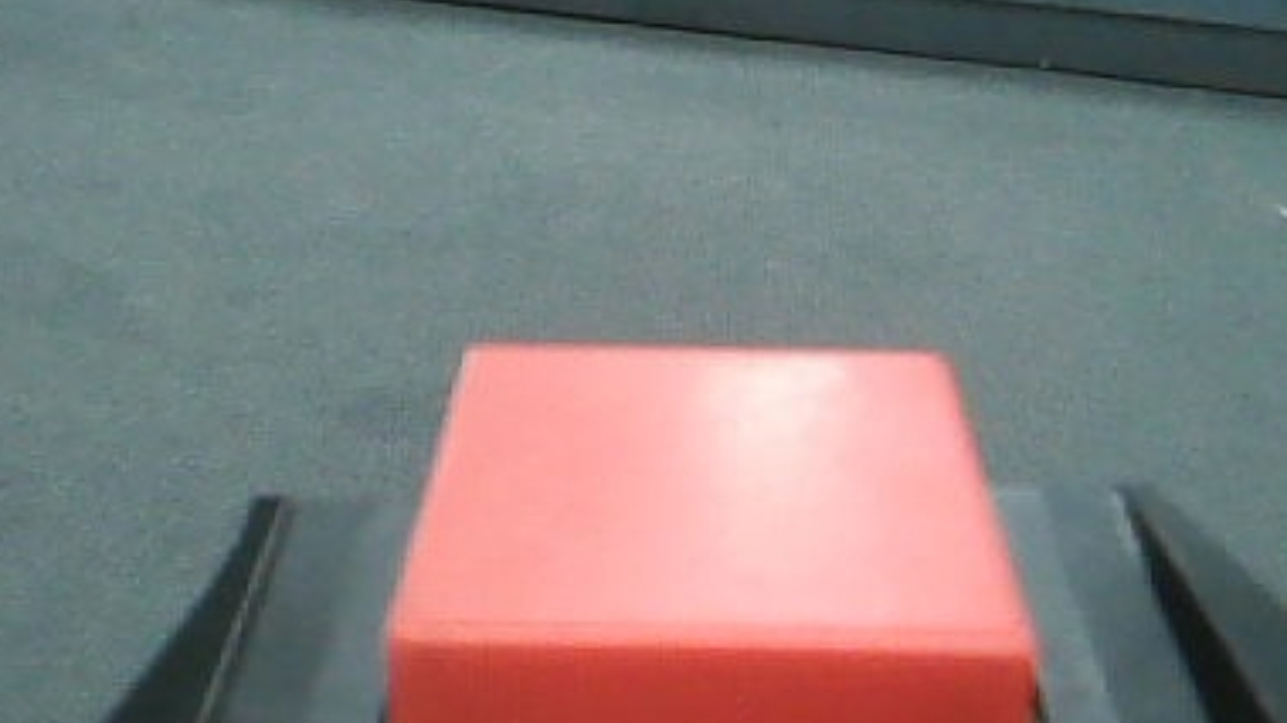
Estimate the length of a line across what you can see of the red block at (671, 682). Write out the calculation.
Physical span: about 3.4 cm
Opposite edges: (392, 682), (1034, 682)
Span in pixels = 1034 - 392 = 642 px
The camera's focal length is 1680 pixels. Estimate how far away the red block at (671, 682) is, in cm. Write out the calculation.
Distance from the camera = focal length * physical span / span in pixels = 1680 * 3.4 / 642 = 8.9 cm
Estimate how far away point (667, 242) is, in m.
0.730
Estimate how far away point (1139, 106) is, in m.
0.939
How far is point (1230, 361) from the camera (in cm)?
66.7
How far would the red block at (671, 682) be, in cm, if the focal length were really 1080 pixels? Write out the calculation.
Distance from the camera = focal length * physical span / span in pixels = 1080 * 3.4 / 642 = 5.7 cm
